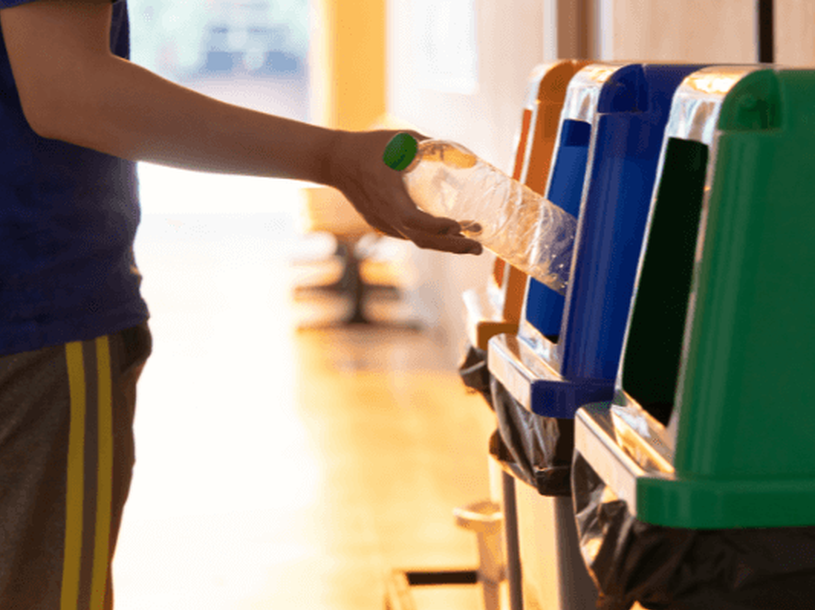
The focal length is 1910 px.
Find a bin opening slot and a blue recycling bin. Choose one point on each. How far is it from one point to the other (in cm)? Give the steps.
Bin opening slot: at (665, 282), depth ~ 168.1 cm
Blue recycling bin: at (600, 266), depth ~ 171.1 cm
Difference in the image plane ~ 5.9 cm
Depth difference = 171.1 - 168.1 = 3.0 cm
Total distance = sqrt(difference in the image plane**2 + depth difference**2) = sqrt(5.9**2 + 3.0**2) = 6.6 cm
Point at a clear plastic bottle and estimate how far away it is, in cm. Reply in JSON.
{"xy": [488, 207], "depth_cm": 200.8}
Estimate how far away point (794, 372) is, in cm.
141.0
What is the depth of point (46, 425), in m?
1.79
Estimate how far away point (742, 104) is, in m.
1.44
